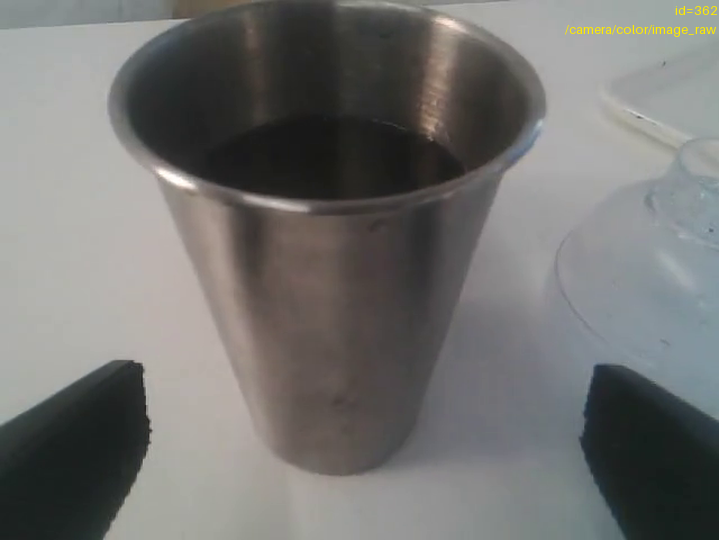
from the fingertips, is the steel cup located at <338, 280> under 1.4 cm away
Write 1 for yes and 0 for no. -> 0
